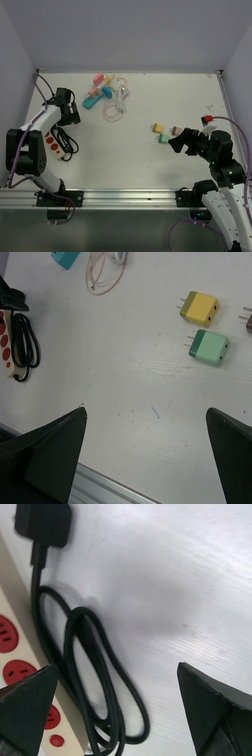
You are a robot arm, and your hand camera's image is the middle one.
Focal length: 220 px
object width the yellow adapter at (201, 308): 4.9 centimetres.
